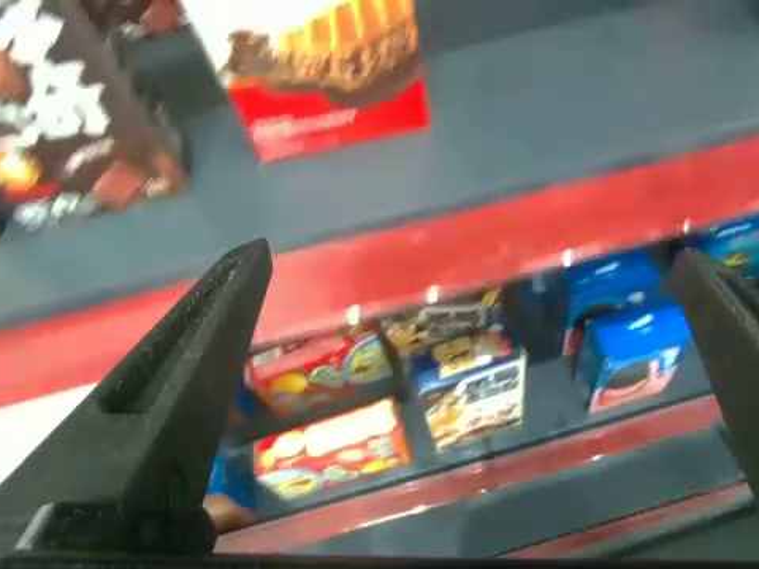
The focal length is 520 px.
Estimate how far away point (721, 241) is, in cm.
60.7
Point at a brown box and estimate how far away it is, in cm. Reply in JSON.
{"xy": [38, 116], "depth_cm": 22.9}
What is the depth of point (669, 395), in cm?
61.7
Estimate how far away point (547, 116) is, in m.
0.290
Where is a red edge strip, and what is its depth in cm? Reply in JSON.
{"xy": [485, 244], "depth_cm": 26.8}
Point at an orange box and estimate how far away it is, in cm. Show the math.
Position in the image: (347, 446)
Endpoints: (255, 476), (402, 429)
Size in the image = √((402 − 255)² + (476 − 429)²) = 154 px
Actual size ≈ 15.3 cm
Depth = focal length × actual size / size in the image = 520 × 15.3 / 154 = 51.7 cm
